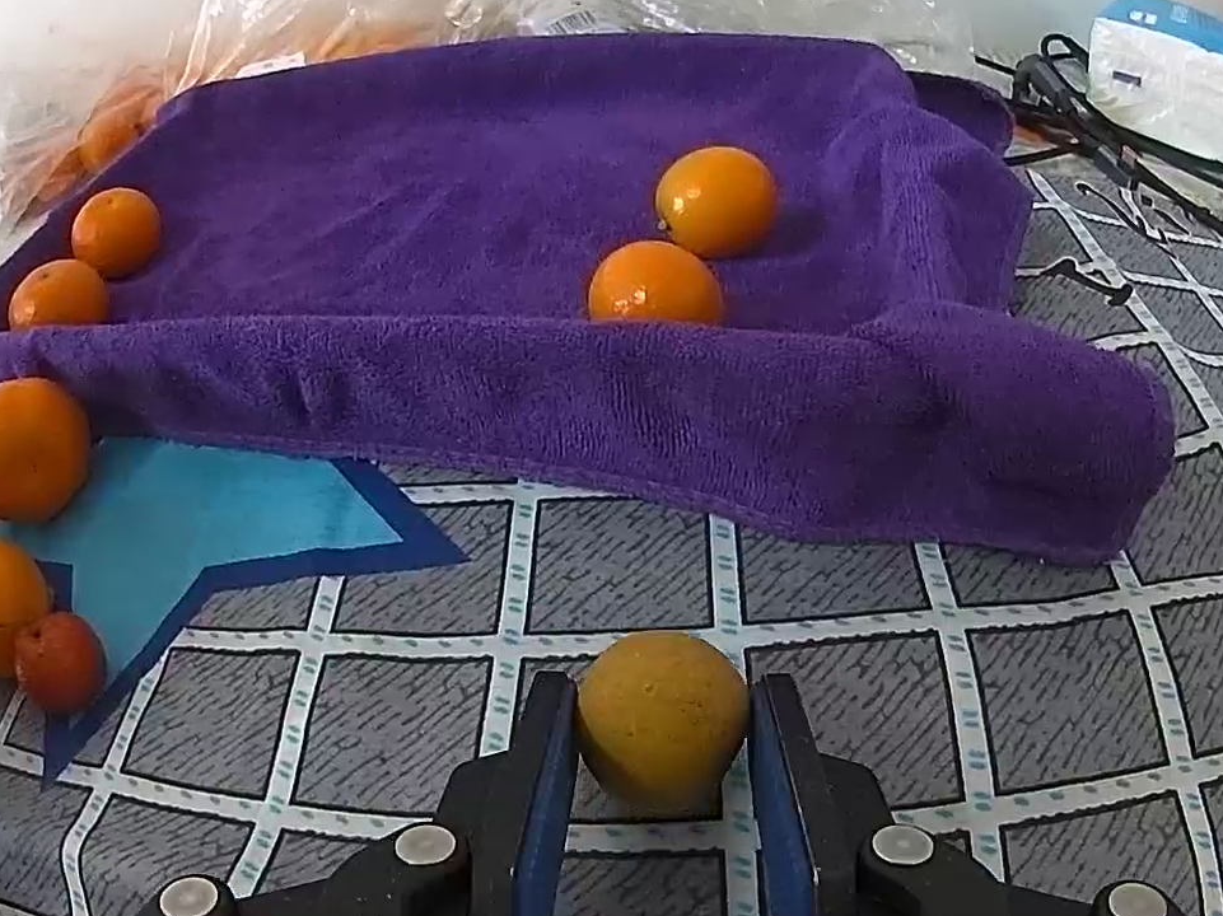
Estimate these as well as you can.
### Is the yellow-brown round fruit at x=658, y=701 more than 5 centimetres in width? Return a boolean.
false

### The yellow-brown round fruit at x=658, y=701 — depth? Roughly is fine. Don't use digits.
eleven centimetres

